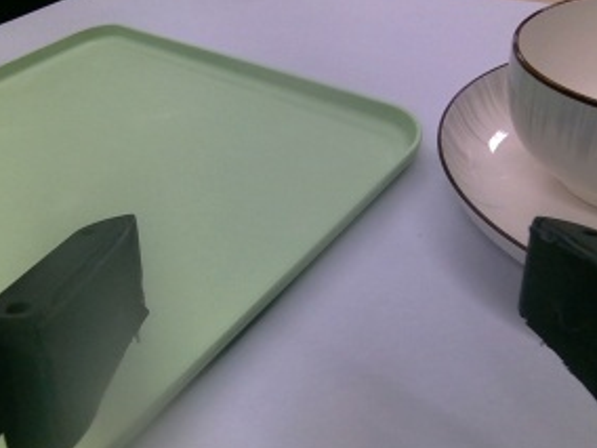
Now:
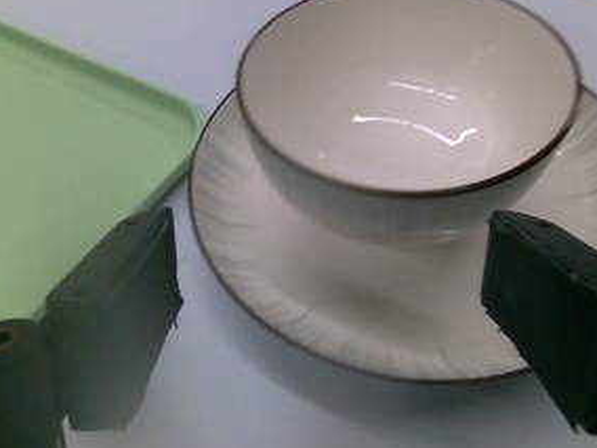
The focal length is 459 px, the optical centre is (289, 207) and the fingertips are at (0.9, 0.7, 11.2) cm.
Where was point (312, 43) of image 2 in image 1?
[563, 38]
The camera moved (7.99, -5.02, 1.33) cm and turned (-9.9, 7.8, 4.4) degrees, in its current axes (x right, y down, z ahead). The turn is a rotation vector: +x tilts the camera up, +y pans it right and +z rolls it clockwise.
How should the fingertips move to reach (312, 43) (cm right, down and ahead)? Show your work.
Match in image 1: (563, 38)
Lens distortion: small
Corrected for the turn = (563, 38) rotated by (9.9, -7.8, -4.4) degrees = (486, -63)
Parallax in x = 486 - 312 = 174 px
Pixels from centre = 486 - 289 = 197 px
Depth = (focal length * move right - pixels from centre * move ahead) / parallax = (459 * 7.99 - 197 * 1.33) / 174 = (3667.41 - 262.01) / 174 = 3405.4 / 174 = 19.6 cm
Right of the camera = (x - centre x) * depth / focal length = (312 - 289) * 19.6 / 459 = 1.0 cm
Down from the camera = (y - centre y) * depth / focal length = (43 - 207) * 19.6 / 459 = -7.0 cm
From the fingertips = (right, down, depth) - fingertips = (1.0, -7.0, 19.6) - (0.9, 0.7, 11.2) = (0.1, -7.7, 8.4) cm
If I closed now, would that point be between the fingertips? no
